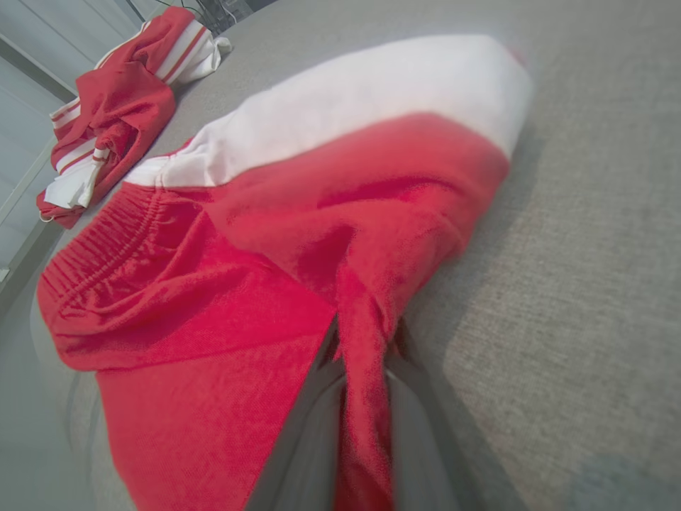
pixel (531, 325) further than 4 centimeters from cam
Return a boolean.
True
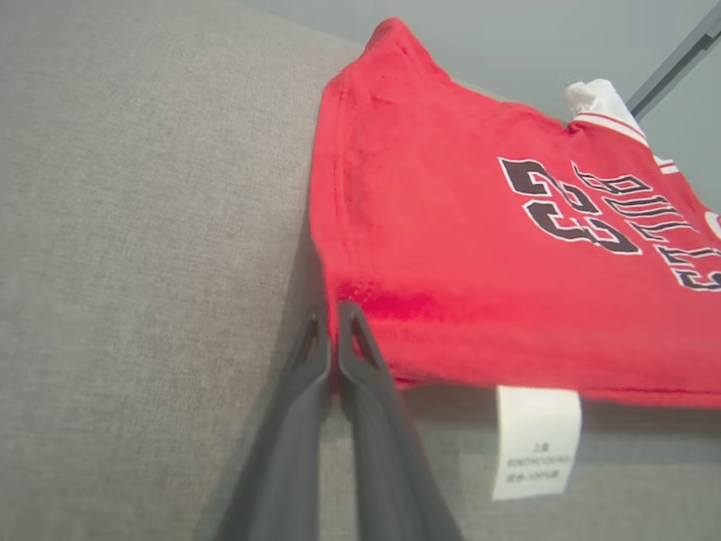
pixel (604, 52) further than 100 centimeters from cam
Return a boolean.
False
